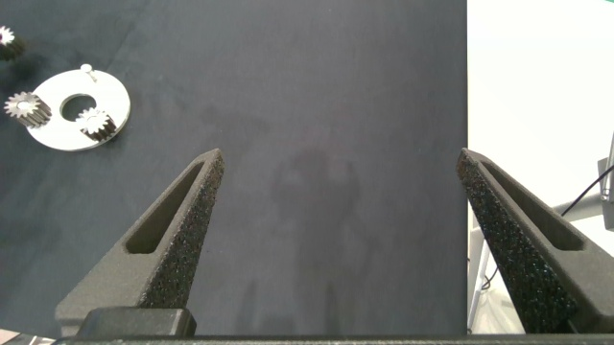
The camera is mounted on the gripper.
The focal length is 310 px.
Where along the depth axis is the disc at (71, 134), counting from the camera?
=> 44.7 centimetres
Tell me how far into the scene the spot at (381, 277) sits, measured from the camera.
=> 43.8 centimetres
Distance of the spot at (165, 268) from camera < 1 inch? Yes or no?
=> No
